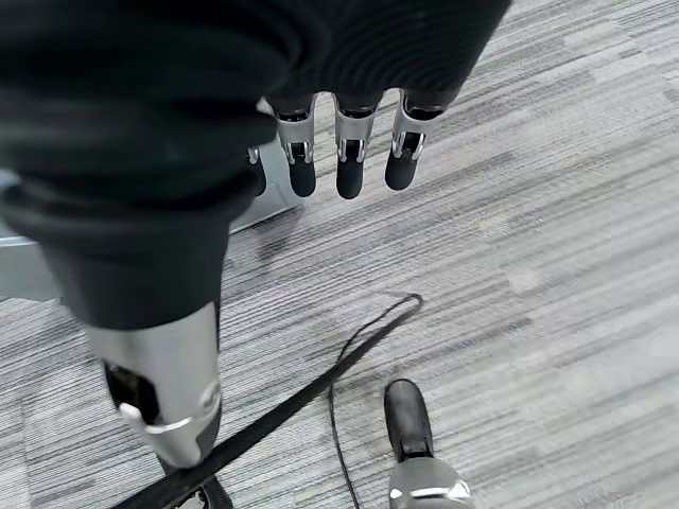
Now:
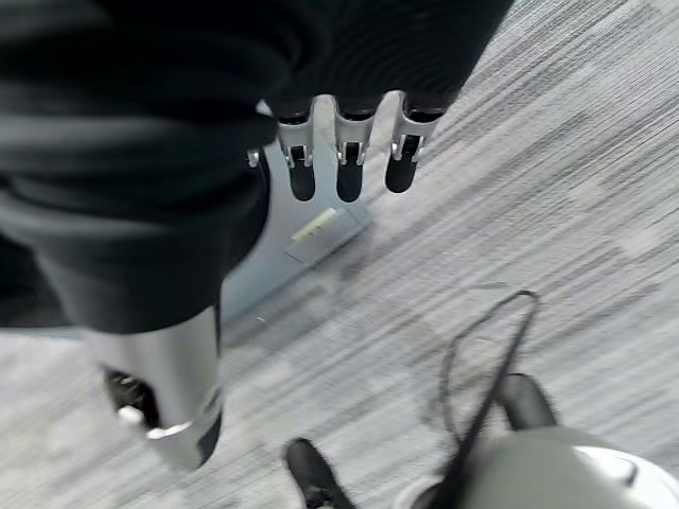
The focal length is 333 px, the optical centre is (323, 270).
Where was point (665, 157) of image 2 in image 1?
[563, 211]
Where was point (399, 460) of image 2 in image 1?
[277, 451]
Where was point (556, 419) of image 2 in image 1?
[426, 424]
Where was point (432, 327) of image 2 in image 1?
[336, 324]
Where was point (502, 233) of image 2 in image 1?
[418, 247]
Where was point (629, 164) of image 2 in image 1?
[534, 210]
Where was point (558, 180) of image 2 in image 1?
[474, 209]
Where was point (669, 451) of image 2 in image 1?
[511, 463]
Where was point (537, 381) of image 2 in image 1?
[418, 388]
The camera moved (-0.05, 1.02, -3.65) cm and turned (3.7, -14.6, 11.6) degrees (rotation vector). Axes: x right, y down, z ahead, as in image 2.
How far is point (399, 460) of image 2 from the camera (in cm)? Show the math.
Match in image 1: (277, 451)
Lens distortion: small
With the camera's turn undone = (277, 451) rotated by (-3.7, 14.6, -11.6) degrees = (403, 479)
Disparity in y = 479 - 460 = 19 px
Pixels from centre = 479 - 270 = 209 px
Depth = (focal length * move down - pixels from centre * move ahead) / disparity = (333 * 1.02 - 209 * (-3.65)) / 19 = (339.66 - (-762.85)) / 19 = 1102.51 / 19 = 58.0 cm
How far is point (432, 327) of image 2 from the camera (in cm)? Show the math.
Match in image 1: (336, 324)
Lens distortion: small
With the camera's turn undone = (336, 324) rotated by (-3.7, 14.6, -11.6) degrees = (438, 337)
Disparity in y = 337 - 327 = 10 px
Pixels from centre = 337 - 270 = 67 px
Depth = (focal length * move down - pixels from centre * move ahead) / disparity = (333 * 1.02 - 67 * (-3.65)) / 10 = (339.66 - (-244.55)) / 10 = 584.21 / 10 = 58.4 cm
